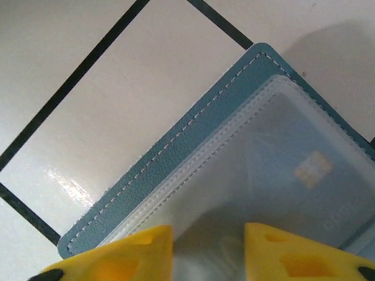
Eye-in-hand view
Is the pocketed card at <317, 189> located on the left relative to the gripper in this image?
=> nope
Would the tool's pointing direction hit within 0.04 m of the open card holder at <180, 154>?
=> yep
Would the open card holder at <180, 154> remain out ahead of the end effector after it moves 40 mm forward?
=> nope
